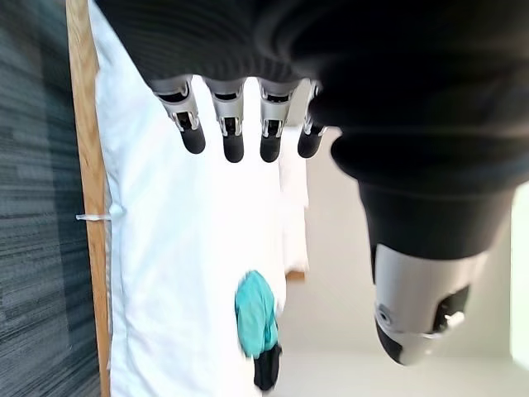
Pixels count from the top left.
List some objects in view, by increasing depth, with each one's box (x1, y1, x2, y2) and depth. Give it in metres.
teal cloth: [235, 270, 278, 358], 0.636 m
black cloth: [254, 343, 282, 392], 0.816 m

